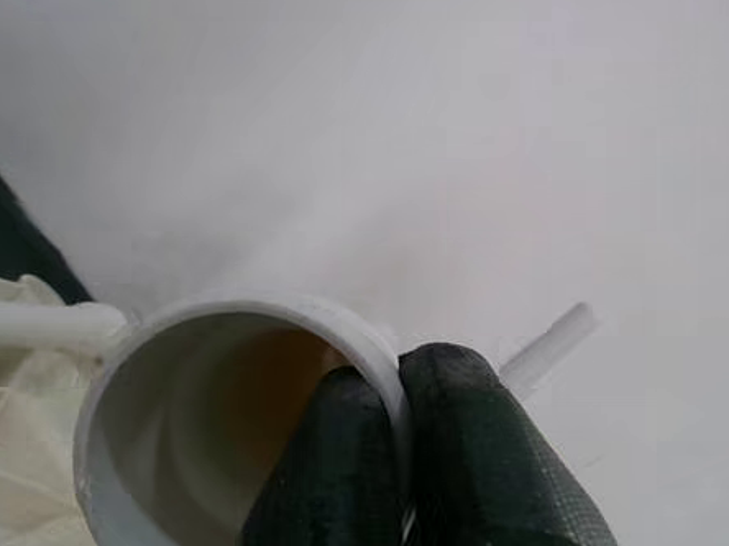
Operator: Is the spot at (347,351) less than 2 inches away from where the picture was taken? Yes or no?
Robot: no
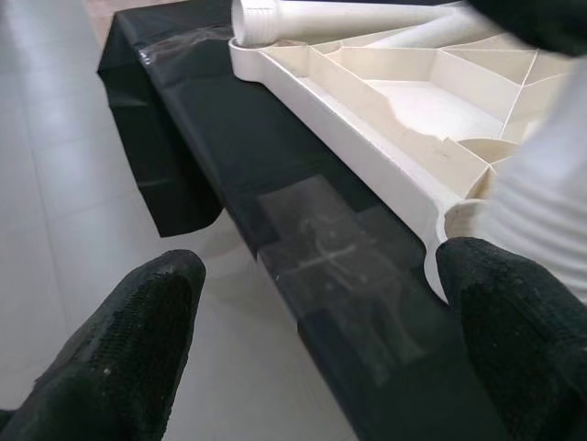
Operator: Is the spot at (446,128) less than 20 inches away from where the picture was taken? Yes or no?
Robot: yes
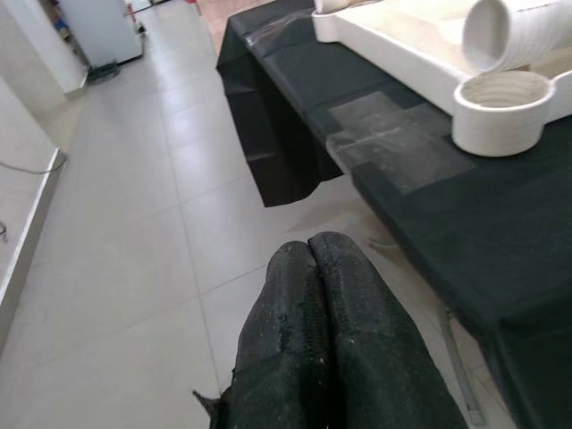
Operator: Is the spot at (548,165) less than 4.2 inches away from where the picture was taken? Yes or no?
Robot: no
